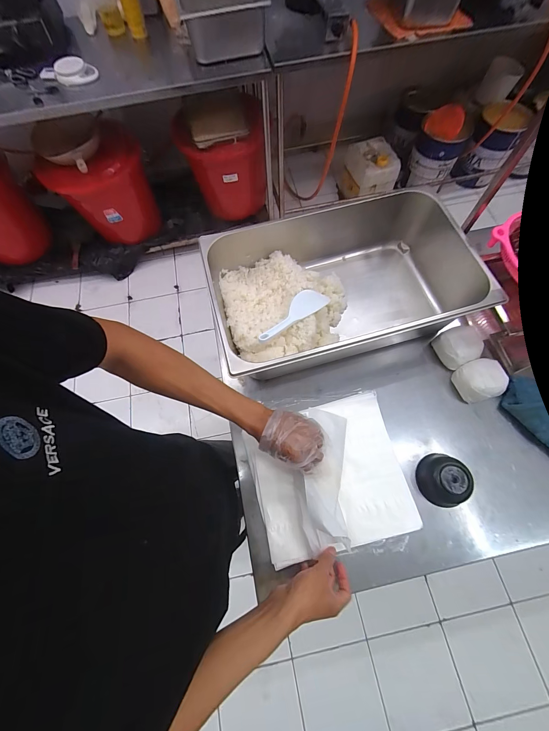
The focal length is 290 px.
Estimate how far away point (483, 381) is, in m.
0.561
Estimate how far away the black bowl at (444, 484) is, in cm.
52.5
